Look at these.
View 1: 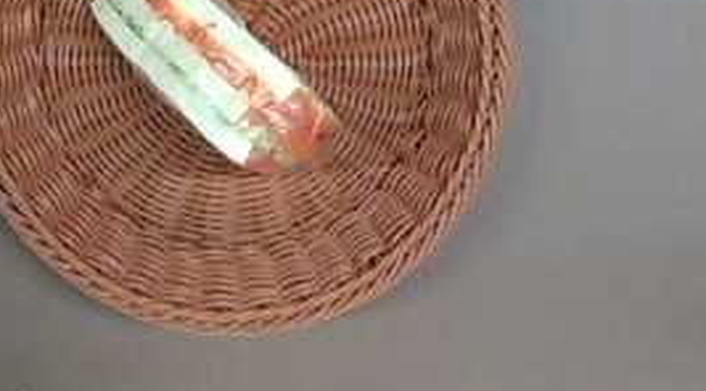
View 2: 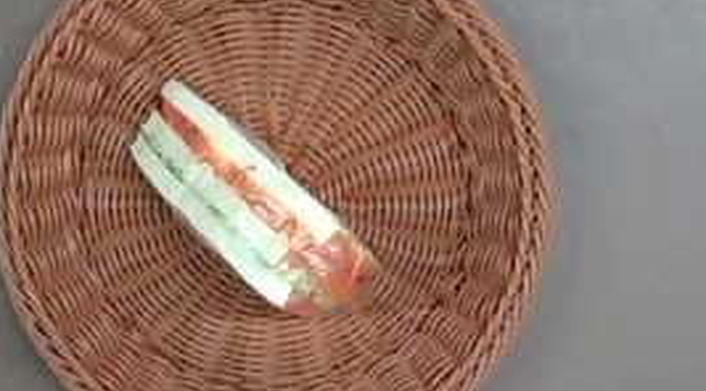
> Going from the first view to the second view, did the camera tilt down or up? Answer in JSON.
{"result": "up"}
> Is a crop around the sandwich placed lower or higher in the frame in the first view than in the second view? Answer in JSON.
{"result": "higher"}
